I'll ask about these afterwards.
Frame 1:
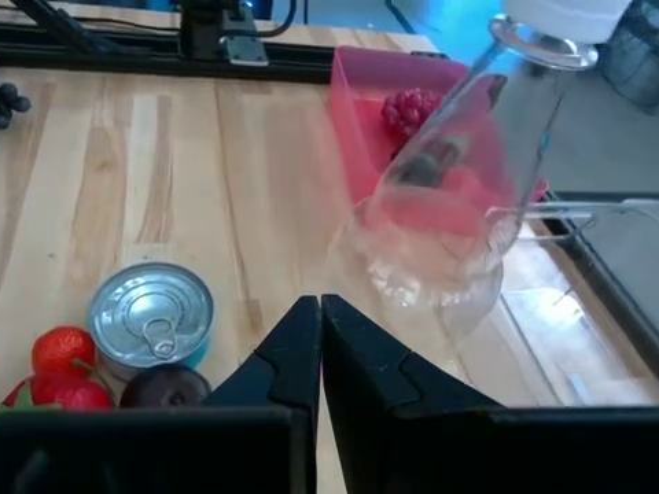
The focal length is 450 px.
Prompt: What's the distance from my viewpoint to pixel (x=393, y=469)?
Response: 6 centimeters.

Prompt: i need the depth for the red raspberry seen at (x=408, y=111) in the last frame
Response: 54 centimeters.

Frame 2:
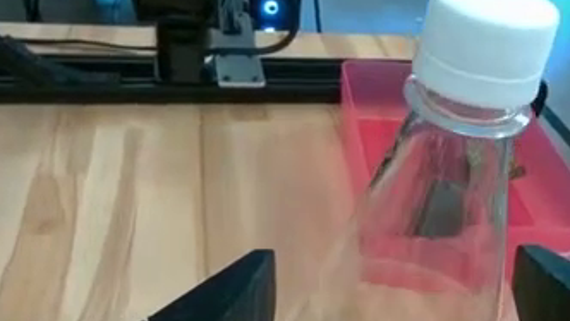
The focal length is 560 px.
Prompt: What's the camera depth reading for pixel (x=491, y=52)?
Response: 11 centimeters.

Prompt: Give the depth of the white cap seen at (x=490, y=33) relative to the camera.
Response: 11 centimeters.

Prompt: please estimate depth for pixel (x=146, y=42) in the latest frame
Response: 71 centimeters.

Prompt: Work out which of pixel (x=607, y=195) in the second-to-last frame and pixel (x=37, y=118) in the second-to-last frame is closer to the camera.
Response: Pixel (x=37, y=118) in the second-to-last frame.

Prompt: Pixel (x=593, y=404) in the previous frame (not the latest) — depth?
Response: 40 centimeters.

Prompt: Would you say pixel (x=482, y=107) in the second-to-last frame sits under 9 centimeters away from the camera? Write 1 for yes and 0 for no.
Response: 0

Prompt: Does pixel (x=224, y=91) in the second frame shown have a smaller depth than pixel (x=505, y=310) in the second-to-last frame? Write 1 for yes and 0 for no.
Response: 0

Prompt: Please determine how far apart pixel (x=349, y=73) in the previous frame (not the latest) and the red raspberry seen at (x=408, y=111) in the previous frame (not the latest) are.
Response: 11 centimeters.

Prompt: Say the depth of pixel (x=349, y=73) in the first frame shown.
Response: 59 centimeters.

